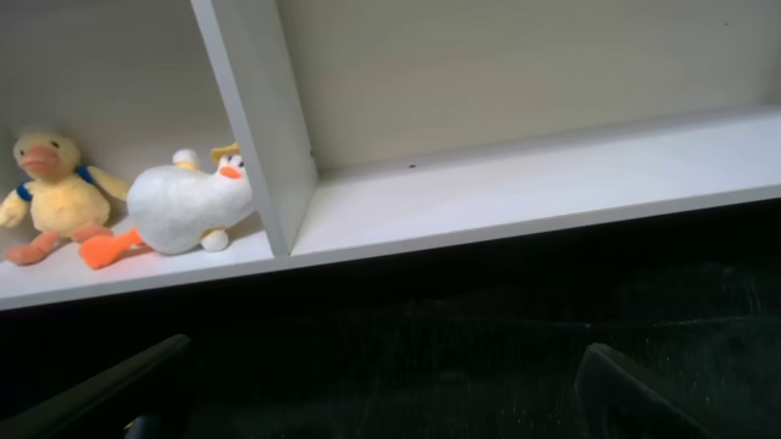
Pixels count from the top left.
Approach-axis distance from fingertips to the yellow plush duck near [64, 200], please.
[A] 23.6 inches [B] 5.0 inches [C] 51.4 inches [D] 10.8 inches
[D] 10.8 inches
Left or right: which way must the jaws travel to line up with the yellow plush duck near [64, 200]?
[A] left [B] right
[A] left
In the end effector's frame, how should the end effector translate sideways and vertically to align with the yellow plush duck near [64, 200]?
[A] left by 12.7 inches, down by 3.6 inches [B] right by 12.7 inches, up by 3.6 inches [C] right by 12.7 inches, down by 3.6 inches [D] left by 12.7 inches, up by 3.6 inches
[A] left by 12.7 inches, down by 3.6 inches
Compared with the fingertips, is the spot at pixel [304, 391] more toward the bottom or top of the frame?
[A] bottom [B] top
[A] bottom
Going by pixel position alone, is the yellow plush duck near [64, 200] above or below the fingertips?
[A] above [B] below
[A] above
